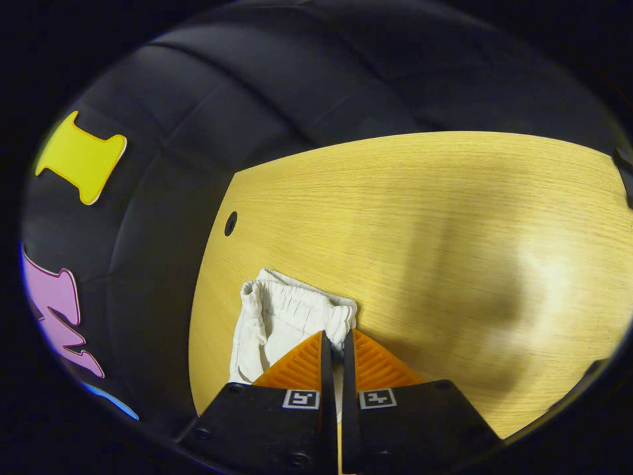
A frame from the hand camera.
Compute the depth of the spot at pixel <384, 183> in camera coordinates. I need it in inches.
It's 7.4 inches away.

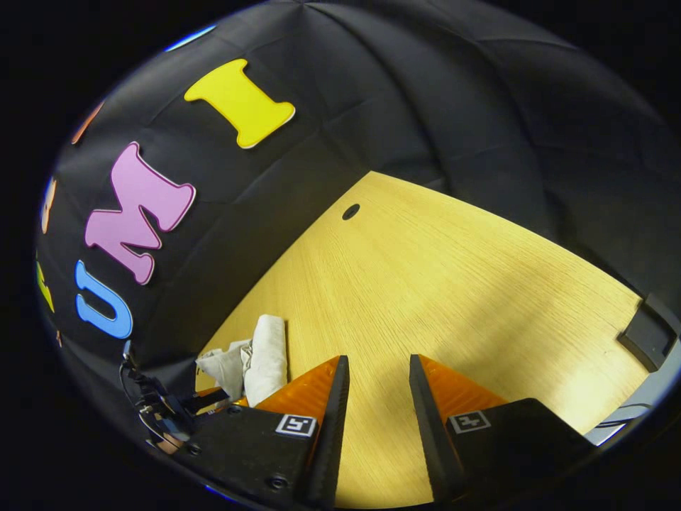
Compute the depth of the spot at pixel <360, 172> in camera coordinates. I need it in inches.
It's 27.6 inches away.

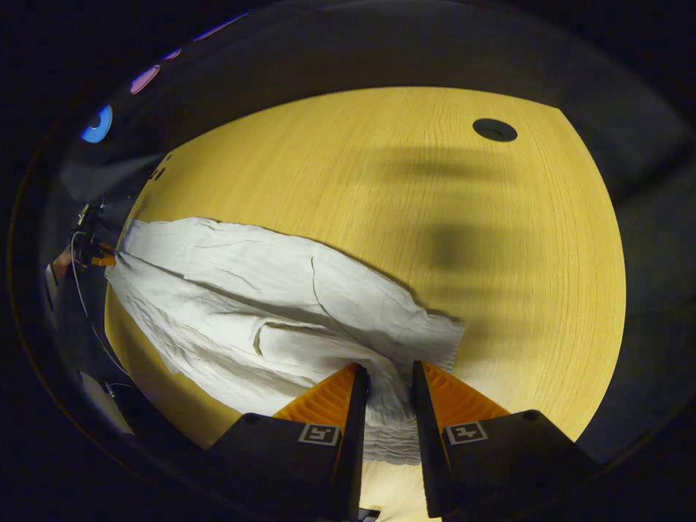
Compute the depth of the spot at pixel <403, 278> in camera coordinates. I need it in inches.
It's 6.9 inches away.

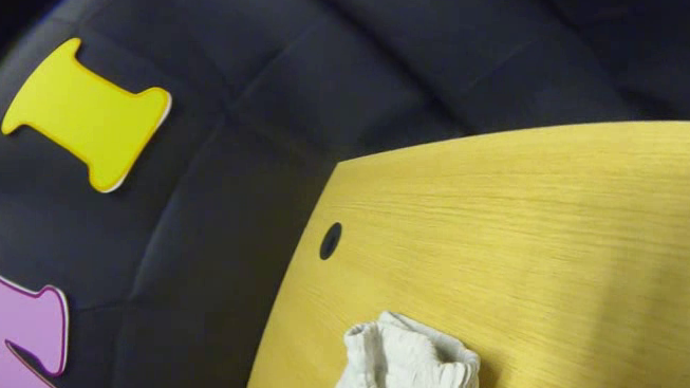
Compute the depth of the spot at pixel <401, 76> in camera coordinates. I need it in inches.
It's 27.0 inches away.

